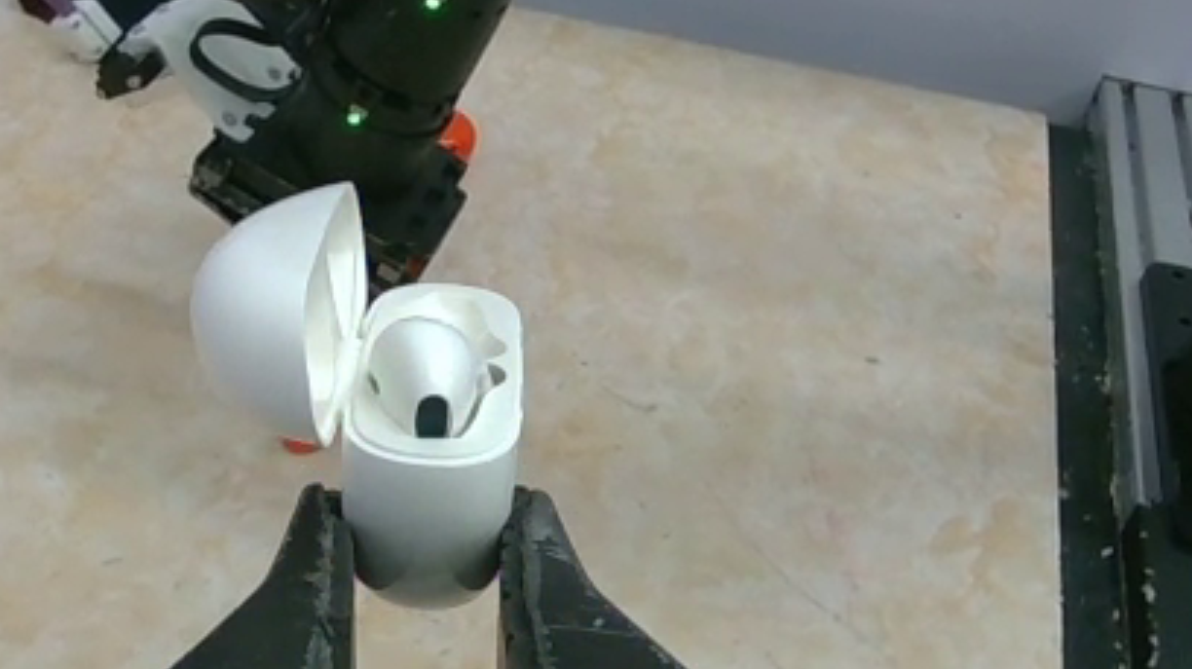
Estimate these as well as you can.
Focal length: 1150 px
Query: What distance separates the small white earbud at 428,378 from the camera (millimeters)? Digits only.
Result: 125
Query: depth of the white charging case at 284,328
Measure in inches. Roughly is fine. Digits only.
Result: 5
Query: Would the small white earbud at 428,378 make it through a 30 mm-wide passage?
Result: yes
